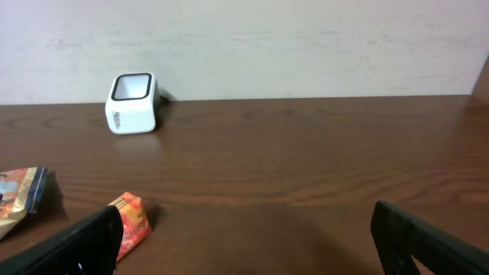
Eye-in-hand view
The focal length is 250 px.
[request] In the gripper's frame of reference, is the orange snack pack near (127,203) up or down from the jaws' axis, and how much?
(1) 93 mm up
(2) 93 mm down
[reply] 2
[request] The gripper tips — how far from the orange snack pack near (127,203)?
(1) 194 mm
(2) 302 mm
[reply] 1
